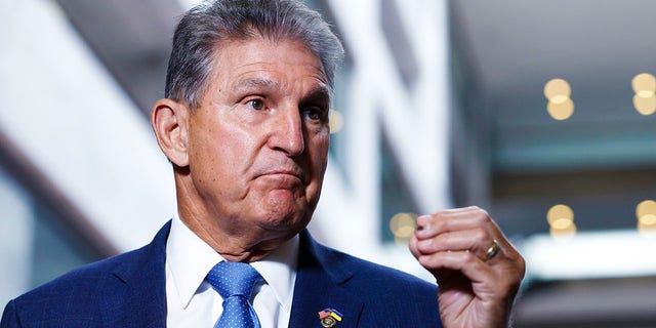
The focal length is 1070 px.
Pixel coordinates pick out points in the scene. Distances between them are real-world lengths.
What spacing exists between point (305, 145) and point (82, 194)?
1348 mm

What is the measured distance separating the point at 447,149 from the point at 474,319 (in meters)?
8.86

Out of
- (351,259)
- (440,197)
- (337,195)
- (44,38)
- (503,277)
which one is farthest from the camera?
(440,197)

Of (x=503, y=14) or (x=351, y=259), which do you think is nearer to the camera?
(x=351, y=259)

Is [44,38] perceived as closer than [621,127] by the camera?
Yes

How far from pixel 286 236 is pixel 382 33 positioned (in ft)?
20.7

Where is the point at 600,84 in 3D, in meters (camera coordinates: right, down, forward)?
(3.36, -0.98, 13.24)

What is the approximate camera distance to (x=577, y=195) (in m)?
14.6

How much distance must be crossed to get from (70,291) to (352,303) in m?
0.54

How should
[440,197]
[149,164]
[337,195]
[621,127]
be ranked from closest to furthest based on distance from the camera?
[149,164], [337,195], [440,197], [621,127]

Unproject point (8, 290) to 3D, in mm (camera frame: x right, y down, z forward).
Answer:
(-888, 352, 2979)

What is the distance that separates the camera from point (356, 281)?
2090 mm

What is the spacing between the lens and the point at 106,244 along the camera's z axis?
11.1ft

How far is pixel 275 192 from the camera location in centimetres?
195

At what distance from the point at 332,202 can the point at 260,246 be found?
14.1ft

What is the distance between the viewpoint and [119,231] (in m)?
3.43

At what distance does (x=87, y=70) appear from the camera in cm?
323

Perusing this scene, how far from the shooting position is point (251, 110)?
199cm

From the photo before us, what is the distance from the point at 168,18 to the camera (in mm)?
3594

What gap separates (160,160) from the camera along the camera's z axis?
12.0 feet

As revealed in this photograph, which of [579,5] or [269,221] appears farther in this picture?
[579,5]

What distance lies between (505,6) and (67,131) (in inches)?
342

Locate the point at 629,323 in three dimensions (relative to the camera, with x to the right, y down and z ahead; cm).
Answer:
(438, 231, 1554)
